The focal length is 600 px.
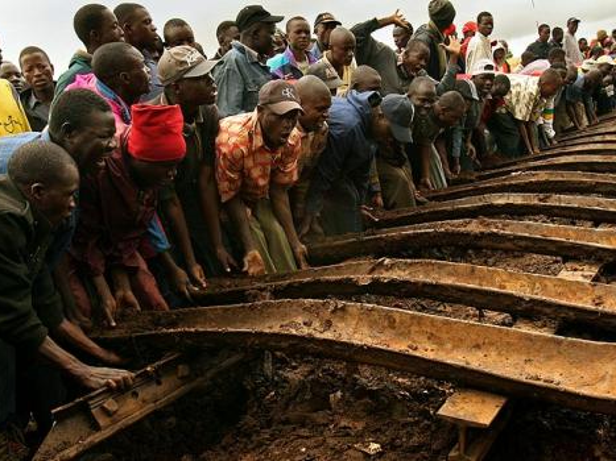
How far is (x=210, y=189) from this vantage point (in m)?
4.06

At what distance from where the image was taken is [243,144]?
3.99 metres

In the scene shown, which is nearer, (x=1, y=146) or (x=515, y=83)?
(x=1, y=146)

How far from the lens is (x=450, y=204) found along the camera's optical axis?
17.9 feet

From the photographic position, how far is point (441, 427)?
2569 mm

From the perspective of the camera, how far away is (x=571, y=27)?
60.4 feet

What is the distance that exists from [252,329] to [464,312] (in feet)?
4.62

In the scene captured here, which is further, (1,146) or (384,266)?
(384,266)

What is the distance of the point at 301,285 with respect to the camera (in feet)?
11.8

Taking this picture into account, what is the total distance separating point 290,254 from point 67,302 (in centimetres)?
178

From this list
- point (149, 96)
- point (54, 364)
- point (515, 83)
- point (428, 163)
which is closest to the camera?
point (54, 364)

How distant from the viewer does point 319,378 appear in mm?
3224

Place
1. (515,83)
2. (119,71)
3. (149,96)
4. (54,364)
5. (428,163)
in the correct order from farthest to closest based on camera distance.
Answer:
(515,83) > (428,163) > (149,96) > (119,71) > (54,364)

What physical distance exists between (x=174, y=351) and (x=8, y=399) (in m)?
0.79

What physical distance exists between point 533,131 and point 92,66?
25.8 feet

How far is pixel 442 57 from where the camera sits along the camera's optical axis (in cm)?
834

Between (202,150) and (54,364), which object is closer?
(54,364)

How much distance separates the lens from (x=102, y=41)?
438 centimetres

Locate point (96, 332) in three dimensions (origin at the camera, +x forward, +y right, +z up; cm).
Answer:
(336, -117, -57)

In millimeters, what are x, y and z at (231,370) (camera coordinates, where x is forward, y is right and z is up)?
(3238, -410, -755)

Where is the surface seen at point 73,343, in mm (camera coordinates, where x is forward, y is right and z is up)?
(3019, -1168, -562)

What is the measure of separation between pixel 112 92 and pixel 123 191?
67 cm

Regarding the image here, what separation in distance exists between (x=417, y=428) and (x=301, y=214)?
107 inches
